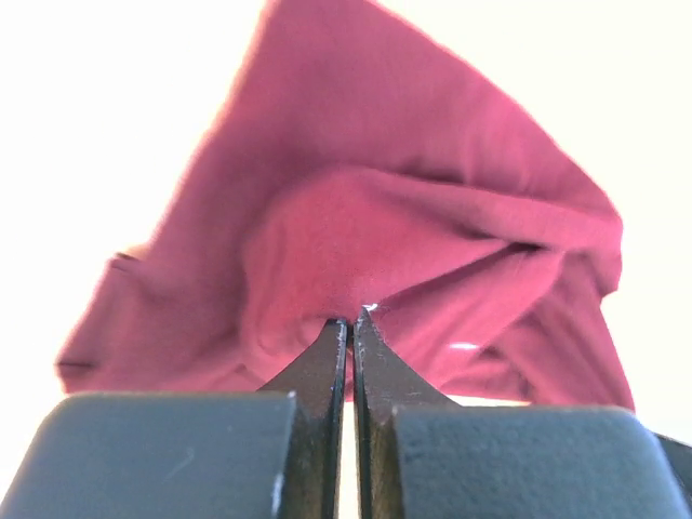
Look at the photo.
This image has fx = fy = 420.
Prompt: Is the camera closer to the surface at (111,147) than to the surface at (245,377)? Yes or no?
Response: yes

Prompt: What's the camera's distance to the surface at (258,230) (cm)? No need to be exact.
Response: 22 cm

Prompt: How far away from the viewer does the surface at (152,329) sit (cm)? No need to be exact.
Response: 22 cm

